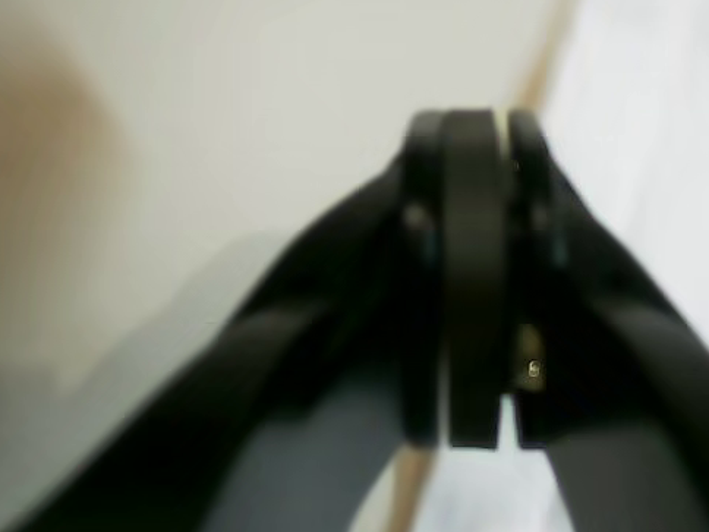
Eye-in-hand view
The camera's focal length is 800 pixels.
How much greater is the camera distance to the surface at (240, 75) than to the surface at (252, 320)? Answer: 11.6 cm
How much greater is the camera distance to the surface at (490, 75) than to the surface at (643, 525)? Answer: 12.0 cm
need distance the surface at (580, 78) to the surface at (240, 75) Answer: 8.4 cm
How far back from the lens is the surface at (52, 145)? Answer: 20.6 cm
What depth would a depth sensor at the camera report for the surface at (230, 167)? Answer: 20.0 cm
